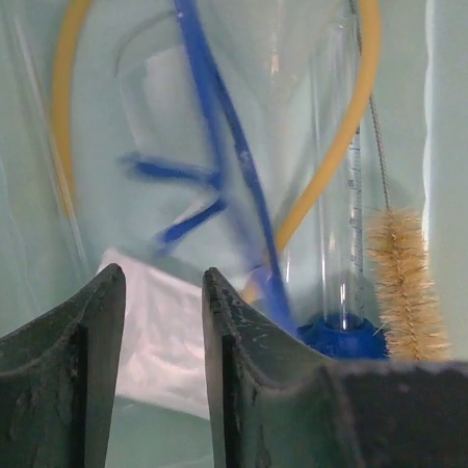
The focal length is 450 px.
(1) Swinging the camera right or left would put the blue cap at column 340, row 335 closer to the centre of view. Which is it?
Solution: Right
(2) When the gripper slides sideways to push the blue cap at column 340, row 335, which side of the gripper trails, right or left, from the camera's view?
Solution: Left
